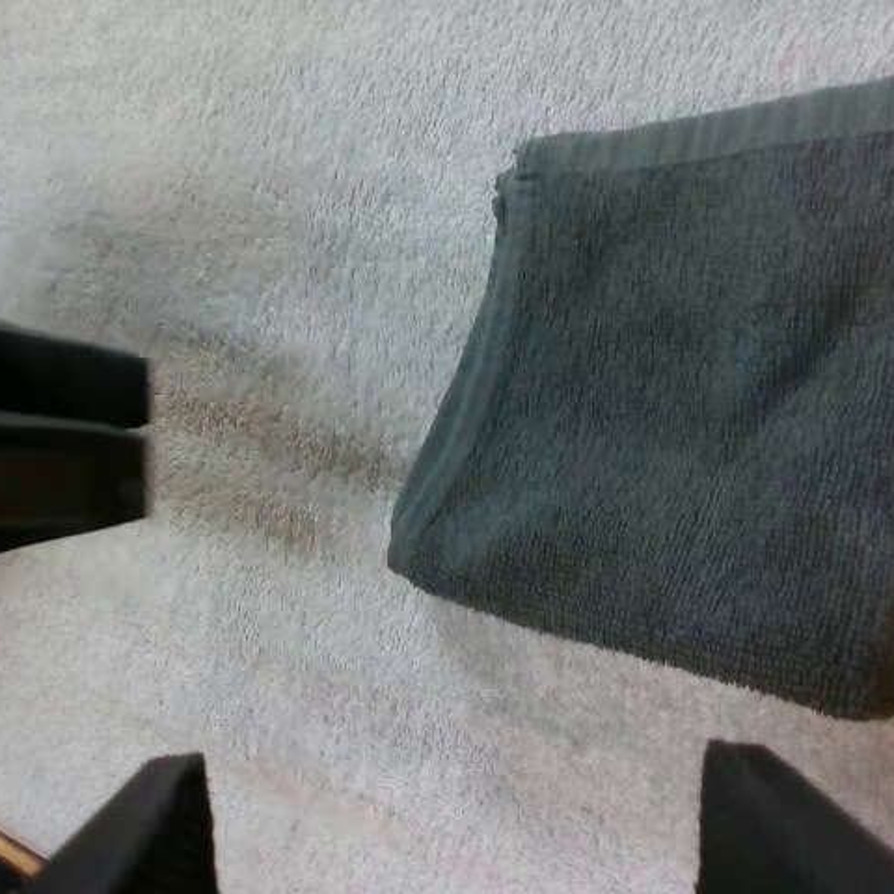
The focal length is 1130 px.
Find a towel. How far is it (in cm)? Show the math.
Pixel: (690, 460)
Edges: (635, 652), (798, 96)
Size in pixels = sqrt((798 - 635)^2 + (652 - 96)^2) = 579 px
Physical size: about 16.0 cm
Distance = focal length * physical size / size in pixels = 1130 * 16.0 / 579 = 31.2 cm
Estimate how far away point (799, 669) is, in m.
0.279
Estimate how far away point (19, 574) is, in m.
0.488
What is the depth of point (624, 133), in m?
0.344
